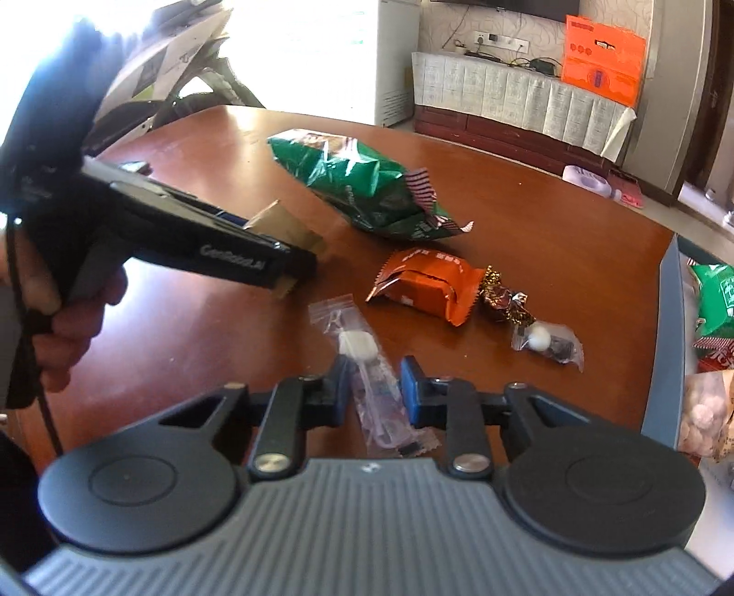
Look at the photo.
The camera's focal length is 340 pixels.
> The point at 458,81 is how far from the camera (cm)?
The camera is 158.5 cm from the point at 458,81.
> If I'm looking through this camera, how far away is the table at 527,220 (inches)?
11.8 in from the camera.
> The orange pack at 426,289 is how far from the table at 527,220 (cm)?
Roughly 16.7 cm.
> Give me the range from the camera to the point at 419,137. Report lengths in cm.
It's about 45.9 cm away.
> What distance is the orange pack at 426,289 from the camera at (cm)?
Roughly 20.0 cm from the viewpoint.
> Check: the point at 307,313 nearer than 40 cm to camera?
yes
